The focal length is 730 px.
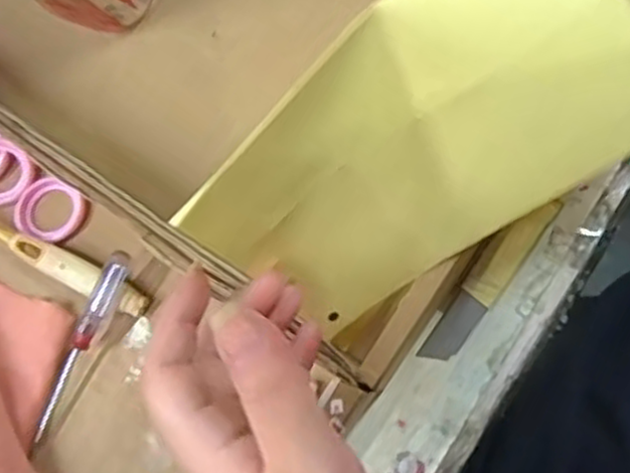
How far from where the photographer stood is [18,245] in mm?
424

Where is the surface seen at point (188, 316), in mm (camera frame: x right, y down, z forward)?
(-44, 28, 284)

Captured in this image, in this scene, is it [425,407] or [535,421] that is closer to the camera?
[425,407]

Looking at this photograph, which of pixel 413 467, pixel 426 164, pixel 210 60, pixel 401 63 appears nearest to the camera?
pixel 401 63

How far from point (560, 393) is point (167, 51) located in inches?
12.81

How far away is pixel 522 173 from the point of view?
0.310 meters

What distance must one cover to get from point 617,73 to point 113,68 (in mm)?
296

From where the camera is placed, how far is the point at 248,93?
0.430 m

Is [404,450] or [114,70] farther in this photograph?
[114,70]

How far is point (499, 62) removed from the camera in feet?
0.892

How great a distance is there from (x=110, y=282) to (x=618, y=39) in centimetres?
27.7

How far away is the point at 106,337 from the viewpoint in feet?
1.360

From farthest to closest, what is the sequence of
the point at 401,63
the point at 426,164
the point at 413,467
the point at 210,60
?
the point at 210,60 > the point at 413,467 > the point at 426,164 > the point at 401,63

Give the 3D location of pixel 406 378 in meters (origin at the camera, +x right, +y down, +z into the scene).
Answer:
(0.048, 0.072, 0.386)

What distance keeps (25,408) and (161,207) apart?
116 mm

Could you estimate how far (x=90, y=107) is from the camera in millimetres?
448

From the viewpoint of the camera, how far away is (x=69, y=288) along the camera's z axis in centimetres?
42.4

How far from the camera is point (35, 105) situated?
45.8 centimetres

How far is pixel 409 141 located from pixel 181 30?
0.208 m

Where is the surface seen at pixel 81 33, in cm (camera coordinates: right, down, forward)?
(-13.9, -12.4, 45.7)

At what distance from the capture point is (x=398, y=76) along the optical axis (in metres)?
0.269

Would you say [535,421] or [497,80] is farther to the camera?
[535,421]

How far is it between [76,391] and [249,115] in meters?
0.168
